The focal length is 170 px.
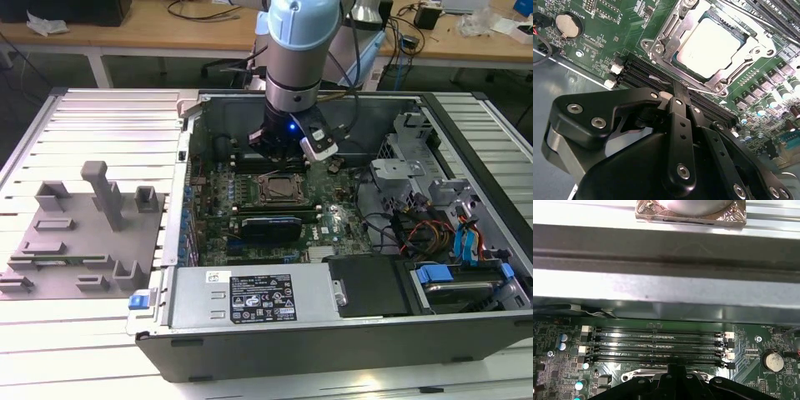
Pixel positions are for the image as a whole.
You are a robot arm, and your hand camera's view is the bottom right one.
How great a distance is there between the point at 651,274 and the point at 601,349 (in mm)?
164

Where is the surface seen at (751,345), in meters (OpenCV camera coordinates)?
(0.098, 0.050, 0.188)

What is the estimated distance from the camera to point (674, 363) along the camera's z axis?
177 mm

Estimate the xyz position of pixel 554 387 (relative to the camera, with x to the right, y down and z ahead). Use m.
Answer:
(-0.119, 0.091, 0.173)

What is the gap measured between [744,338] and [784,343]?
47mm

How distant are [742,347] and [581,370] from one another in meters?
0.181

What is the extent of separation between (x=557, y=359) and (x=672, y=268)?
0.642 feet

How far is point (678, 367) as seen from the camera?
0.128 m

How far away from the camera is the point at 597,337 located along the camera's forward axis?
179 mm

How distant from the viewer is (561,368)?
6.97 inches

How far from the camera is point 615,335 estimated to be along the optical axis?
18.4cm

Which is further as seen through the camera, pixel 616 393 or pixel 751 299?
pixel 616 393

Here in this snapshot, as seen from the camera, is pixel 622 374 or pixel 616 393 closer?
pixel 616 393

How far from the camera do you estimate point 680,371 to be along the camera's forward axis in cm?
12.2

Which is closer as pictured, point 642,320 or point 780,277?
point 780,277

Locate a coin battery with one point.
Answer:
(771, 361)

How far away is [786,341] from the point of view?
0.620ft

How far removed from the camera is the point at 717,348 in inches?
7.17
